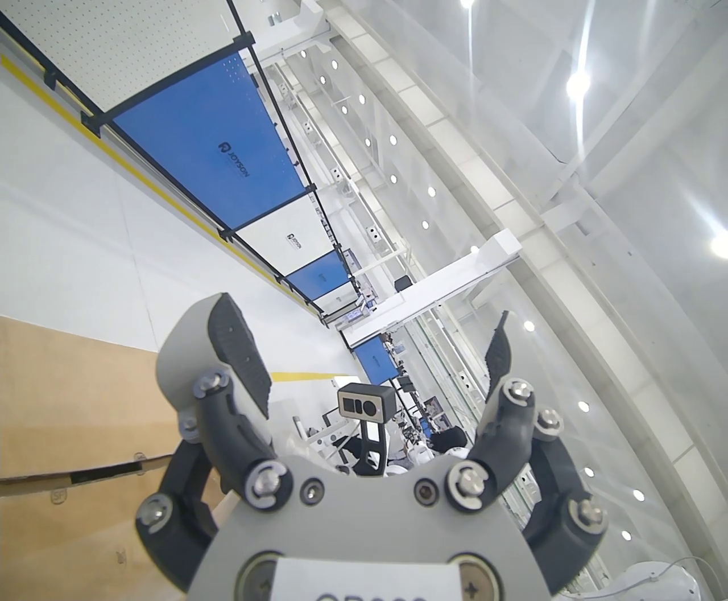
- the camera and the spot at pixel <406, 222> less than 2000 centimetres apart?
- yep
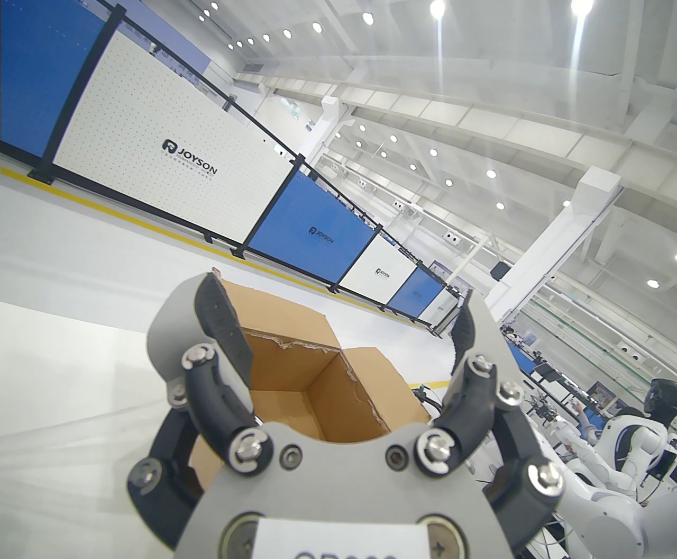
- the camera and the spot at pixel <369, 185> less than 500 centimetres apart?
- nope
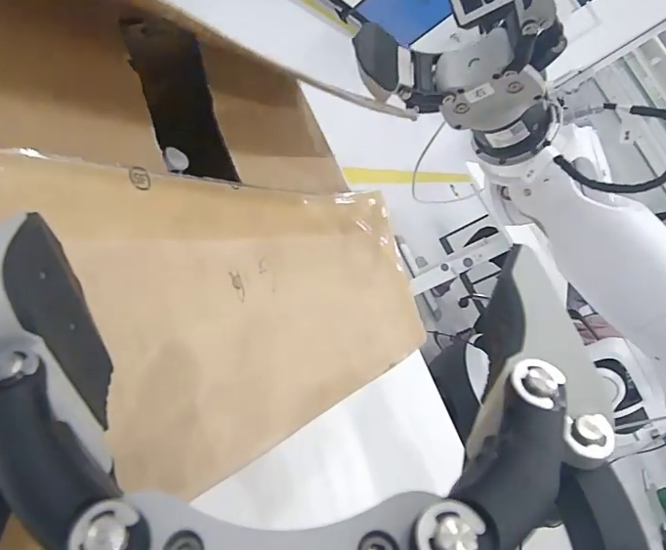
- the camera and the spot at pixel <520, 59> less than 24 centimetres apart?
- nope
